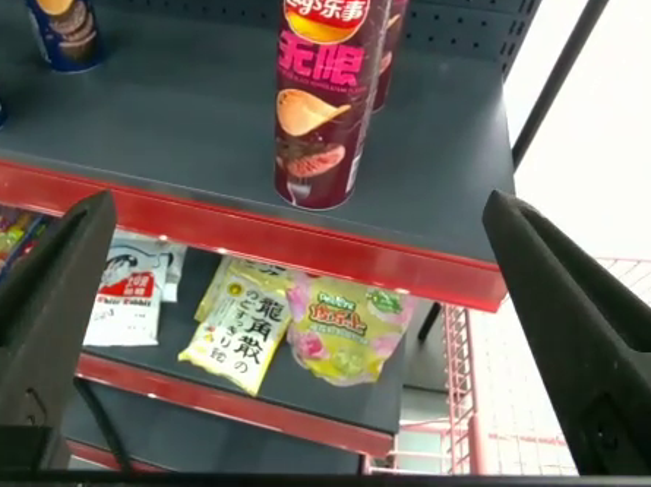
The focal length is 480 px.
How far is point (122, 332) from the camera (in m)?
0.757
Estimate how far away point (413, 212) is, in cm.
37.5
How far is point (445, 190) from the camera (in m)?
0.391
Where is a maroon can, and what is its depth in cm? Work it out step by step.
Position in the image: (328, 85)
Edge pixels: (277, 79), (380, 87)
Span in the image = √((380 − 277)² + (87 − 79)²) = 103 px
Real span ≈ 6.6 cm
Distance = focal length × real span ÷ span in the image = 480 × 6.6 ÷ 103 = 30.8 cm
